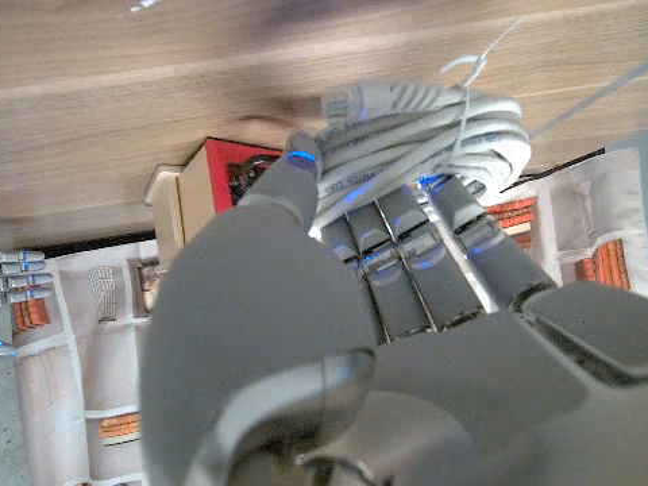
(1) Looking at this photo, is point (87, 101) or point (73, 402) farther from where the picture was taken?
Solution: point (73, 402)
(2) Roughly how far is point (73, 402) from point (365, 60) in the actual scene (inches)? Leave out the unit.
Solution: 40.9
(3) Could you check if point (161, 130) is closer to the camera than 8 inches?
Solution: no
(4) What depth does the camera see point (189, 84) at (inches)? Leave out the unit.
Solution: 8.4
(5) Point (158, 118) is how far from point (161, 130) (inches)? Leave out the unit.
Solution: 0.8
